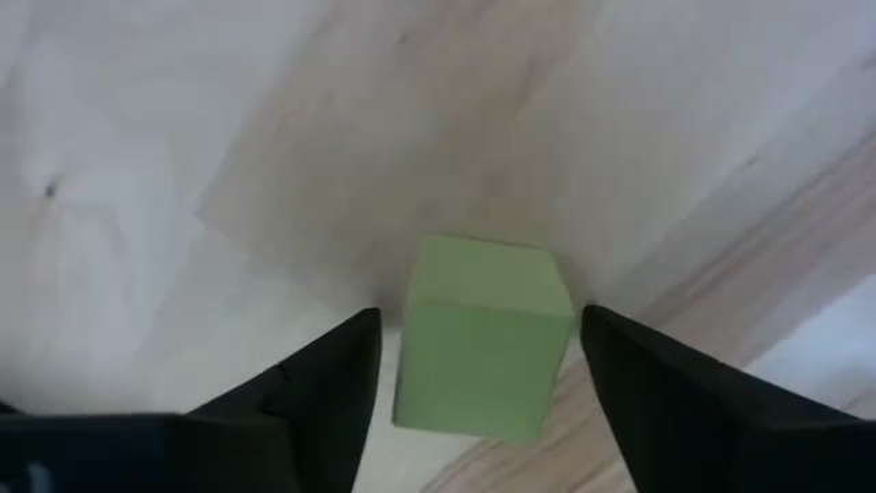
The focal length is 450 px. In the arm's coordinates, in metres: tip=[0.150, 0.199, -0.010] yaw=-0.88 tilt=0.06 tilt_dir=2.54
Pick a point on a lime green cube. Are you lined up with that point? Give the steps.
Lime green cube: pixel (482, 341)
Going straight down, the gripper lands at: (483, 328)
Offset right in the picture: about -0.002 m
Offset up in the picture: about 0.009 m (measured in the arm's xy plane; from this camera angle, the point appears below the landing spot)
Picture right, in the arm's axes = (cos(yaw), sin(yaw)) = (cos(-0.88), sin(-0.88)) = (0.637, -0.771)
Picture up, in the arm's axes = (-sin(yaw), cos(yaw)) = (0.771, 0.637)
Move = offset right * picture right + offset up * picture up = -0.002 * (0.637, -0.771) + 0.009 * (0.771, 0.637) = (0.006, 0.007) m
Target = tip + move = (0.150, 0.199) + (0.006, 0.007) = (0.156, 0.206) m
Length of the move = sqrt(0.006^2 + 0.007^2) = 0.009 m
Lined up (within 0.02 m)? 0.009 < 0.02, so yes
